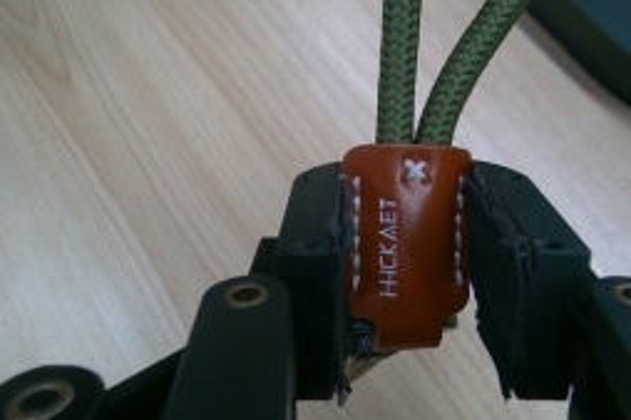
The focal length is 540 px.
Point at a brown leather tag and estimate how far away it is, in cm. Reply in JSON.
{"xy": [408, 282], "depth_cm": 9.5}
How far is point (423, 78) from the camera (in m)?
0.23
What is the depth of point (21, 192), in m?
0.24
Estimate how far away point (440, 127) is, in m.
0.11
